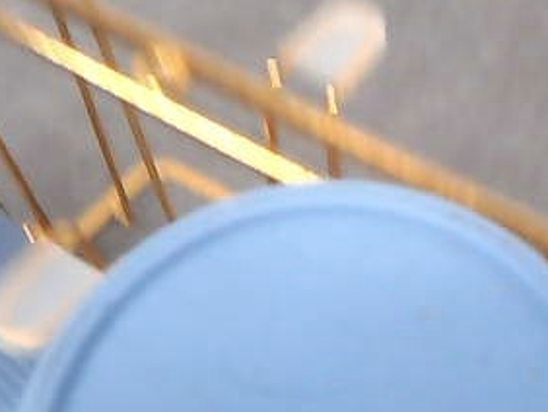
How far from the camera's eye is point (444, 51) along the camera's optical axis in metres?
0.394

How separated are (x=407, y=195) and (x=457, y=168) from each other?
271 millimetres

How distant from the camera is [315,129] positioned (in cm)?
16.4

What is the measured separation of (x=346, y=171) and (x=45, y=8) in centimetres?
17.5

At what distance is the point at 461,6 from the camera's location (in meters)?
0.410

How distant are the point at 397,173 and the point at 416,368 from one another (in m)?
0.076

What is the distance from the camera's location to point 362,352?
85mm

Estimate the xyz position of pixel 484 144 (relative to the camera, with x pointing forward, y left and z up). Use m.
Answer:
(0.361, -0.087, 0.025)

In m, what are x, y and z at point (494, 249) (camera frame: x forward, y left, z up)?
(0.088, -0.022, -0.004)

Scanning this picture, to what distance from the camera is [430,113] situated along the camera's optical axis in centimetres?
37.4

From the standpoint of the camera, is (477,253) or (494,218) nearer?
(477,253)

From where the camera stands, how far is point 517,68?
0.383m

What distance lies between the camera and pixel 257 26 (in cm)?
41.7

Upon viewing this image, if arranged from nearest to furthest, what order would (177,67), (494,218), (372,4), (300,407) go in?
(300,407) < (494,218) < (177,67) < (372,4)

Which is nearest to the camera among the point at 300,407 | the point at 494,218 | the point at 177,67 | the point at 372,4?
the point at 300,407

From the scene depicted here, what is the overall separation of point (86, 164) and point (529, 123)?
186 millimetres

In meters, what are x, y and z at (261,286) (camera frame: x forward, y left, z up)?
(0.090, 0.001, -0.008)

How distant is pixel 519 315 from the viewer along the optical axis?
8.4cm

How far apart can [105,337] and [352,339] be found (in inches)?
0.98

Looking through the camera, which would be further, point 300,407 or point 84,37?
point 84,37

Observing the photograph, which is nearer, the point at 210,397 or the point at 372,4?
the point at 210,397

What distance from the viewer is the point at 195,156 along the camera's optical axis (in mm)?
376

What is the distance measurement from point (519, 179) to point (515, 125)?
0.028m
